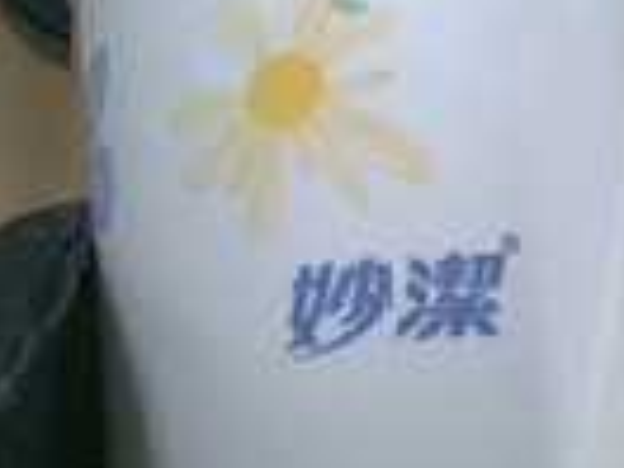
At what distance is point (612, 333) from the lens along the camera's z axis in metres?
0.076

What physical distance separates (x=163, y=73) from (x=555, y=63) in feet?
0.101

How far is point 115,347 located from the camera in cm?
8.5

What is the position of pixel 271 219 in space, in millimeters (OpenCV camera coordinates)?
(-3, -1, 78)

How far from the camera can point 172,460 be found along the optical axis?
0.080m

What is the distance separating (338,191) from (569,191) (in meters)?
0.017

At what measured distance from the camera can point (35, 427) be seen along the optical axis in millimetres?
72

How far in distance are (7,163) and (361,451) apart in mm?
241

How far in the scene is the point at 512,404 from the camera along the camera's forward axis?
7.4 cm

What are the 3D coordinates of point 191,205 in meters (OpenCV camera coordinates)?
(-0.009, -0.002, 0.080)

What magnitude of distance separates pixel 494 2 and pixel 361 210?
1.9 cm

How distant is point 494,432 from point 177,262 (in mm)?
27

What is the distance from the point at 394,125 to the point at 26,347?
0.031 metres

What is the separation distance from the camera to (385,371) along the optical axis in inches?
2.94

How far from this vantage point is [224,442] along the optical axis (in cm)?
7.8

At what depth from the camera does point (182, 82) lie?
0.082 meters

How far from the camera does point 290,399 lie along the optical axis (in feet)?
0.249

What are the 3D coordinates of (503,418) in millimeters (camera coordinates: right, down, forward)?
(14, 13, 74)
